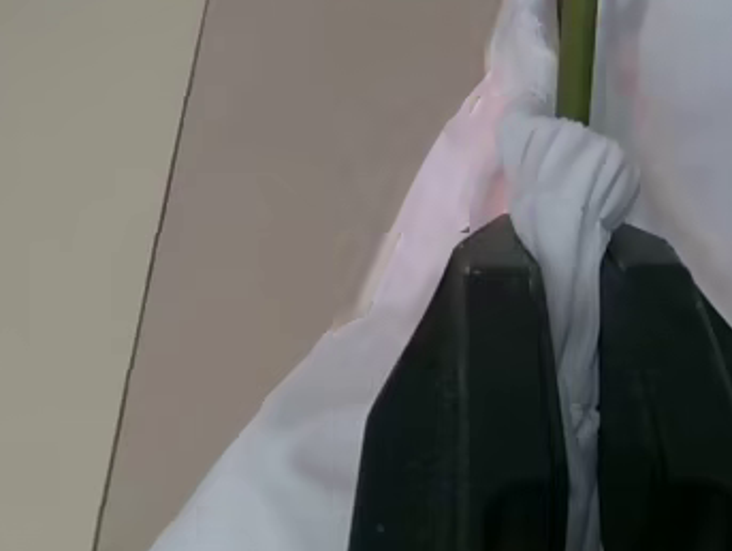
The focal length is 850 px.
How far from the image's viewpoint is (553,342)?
0.077 m

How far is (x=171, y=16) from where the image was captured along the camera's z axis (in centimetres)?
43.3

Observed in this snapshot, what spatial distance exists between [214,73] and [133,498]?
0.192 m

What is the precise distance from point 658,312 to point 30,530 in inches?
11.56

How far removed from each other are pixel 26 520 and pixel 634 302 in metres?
0.296

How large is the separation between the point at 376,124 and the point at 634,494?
278 mm

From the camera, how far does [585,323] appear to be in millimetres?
77

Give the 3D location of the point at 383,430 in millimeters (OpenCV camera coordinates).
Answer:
(1, 12, 67)

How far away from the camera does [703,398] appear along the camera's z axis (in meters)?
0.064

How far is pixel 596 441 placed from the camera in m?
0.073

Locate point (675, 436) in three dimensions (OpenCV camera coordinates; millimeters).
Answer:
(23, 12, 62)

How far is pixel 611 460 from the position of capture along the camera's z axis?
69 mm

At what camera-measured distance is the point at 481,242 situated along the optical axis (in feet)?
0.266

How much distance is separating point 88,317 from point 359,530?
1.019 feet

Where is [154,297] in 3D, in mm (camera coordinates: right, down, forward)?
(-82, 8, 344)

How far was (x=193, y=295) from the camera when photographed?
0.335 meters

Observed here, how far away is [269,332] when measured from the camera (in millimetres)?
309

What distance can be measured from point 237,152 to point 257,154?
1.1 centimetres
